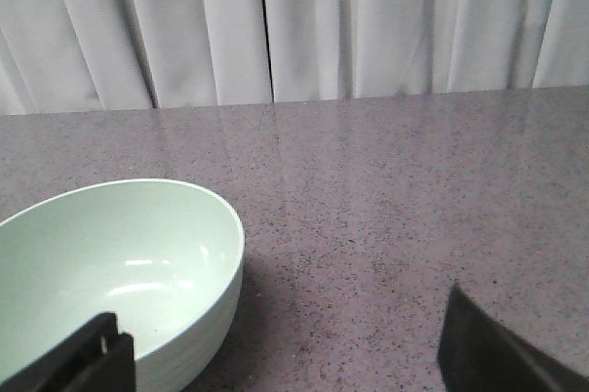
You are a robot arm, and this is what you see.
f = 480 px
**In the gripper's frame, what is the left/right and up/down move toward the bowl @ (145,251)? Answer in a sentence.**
Aligning the claw with the bowl @ (145,251) in the gripper's frame takes 12 cm to the left and 11 cm down.

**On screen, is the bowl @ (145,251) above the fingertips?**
Yes.

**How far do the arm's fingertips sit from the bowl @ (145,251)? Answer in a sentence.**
Measured at the fingertips, my distance to the bowl is 32 cm.

